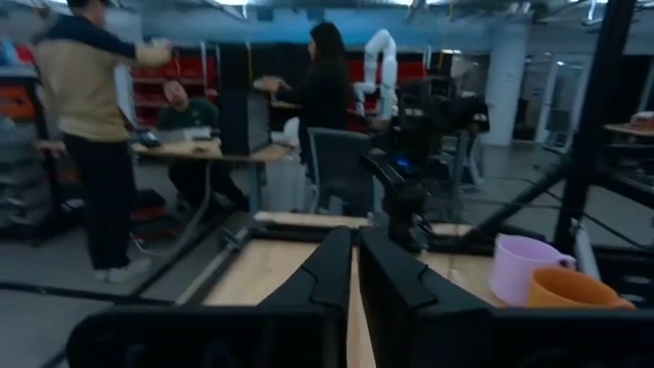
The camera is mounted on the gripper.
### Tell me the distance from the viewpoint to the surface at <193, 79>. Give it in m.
4.86 metres

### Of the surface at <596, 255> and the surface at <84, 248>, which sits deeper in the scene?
the surface at <84, 248>

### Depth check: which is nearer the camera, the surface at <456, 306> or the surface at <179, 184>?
the surface at <456, 306>

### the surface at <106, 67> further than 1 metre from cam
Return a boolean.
true

